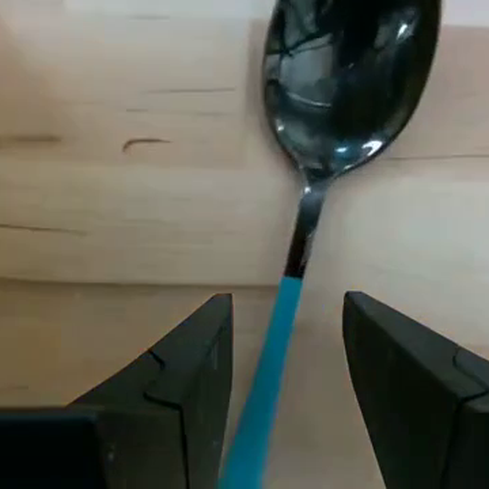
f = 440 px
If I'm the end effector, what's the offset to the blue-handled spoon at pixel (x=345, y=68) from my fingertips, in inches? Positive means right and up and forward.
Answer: (+0.5, +2.2, +0.8)
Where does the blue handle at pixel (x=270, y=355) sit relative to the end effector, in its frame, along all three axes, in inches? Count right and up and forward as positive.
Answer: (-0.2, -0.5, +0.1)
